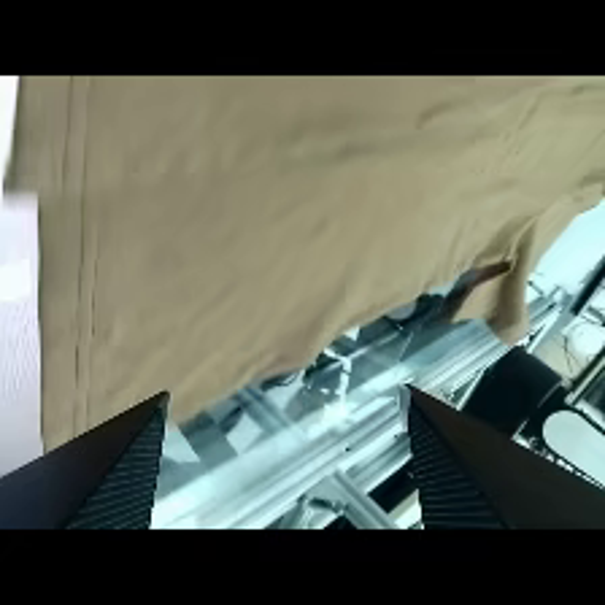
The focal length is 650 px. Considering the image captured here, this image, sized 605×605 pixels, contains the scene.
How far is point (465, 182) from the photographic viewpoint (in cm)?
40.7

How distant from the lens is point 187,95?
205 millimetres

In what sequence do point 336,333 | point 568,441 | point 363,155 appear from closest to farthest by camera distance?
point 363,155 < point 336,333 < point 568,441

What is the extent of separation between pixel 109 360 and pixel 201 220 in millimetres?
70

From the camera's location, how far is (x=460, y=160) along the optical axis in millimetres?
381

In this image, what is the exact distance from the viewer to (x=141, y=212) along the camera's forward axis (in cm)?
22.4

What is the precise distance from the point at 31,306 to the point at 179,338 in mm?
86

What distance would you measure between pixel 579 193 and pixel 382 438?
0.299 m

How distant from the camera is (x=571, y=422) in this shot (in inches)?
30.15

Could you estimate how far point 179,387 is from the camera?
321mm

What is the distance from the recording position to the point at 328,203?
30.7 cm

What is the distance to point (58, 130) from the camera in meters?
0.182

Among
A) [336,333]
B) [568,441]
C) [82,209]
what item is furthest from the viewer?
[568,441]

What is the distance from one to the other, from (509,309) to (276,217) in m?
0.436

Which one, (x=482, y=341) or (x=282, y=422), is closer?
(x=282, y=422)

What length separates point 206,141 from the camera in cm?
22.4

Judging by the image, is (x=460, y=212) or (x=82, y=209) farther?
(x=460, y=212)

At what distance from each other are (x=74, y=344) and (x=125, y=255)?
0.136 ft

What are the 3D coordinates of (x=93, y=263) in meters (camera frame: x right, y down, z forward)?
(-0.065, -0.017, 0.224)

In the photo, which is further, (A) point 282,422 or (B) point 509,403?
(B) point 509,403

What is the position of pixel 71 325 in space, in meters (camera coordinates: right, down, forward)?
(-0.077, 0.004, 0.236)

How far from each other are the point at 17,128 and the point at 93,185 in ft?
0.108

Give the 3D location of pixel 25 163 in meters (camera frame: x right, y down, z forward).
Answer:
(-0.072, -0.042, 0.181)
